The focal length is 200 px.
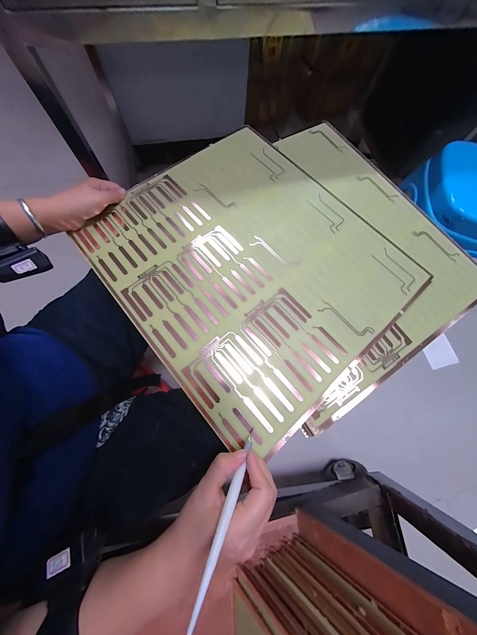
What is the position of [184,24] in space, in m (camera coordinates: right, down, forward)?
(-0.083, -0.451, 0.313)

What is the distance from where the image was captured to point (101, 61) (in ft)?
2.321

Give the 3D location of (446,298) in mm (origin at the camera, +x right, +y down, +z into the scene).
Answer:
(373, -35, 365)

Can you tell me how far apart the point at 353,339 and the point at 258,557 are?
42.5cm

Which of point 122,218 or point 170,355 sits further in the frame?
point 122,218

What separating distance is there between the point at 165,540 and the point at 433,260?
0.571 metres

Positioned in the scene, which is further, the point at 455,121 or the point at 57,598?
the point at 455,121

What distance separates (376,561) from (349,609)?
64mm

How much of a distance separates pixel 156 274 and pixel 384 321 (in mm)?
368

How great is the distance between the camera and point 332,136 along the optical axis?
453 millimetres

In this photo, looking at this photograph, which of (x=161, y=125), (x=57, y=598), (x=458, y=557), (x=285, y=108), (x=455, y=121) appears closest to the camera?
(x=57, y=598)

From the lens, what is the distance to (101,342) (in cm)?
36.9

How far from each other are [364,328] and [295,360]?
0.403 ft

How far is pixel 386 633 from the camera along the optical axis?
23.3cm

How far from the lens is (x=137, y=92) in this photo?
2.613ft

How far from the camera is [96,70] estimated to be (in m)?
0.750

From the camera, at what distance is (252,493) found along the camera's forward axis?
193 mm

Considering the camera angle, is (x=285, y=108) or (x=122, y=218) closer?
(x=122, y=218)

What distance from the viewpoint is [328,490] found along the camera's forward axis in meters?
0.464

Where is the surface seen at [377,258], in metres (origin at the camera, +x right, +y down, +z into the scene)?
(0.243, -0.103, 0.354)

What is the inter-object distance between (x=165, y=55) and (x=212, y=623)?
132.6 cm

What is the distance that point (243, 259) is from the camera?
1.118 ft

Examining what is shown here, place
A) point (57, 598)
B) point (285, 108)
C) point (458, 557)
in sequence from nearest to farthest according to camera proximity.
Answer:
point (57, 598) → point (458, 557) → point (285, 108)
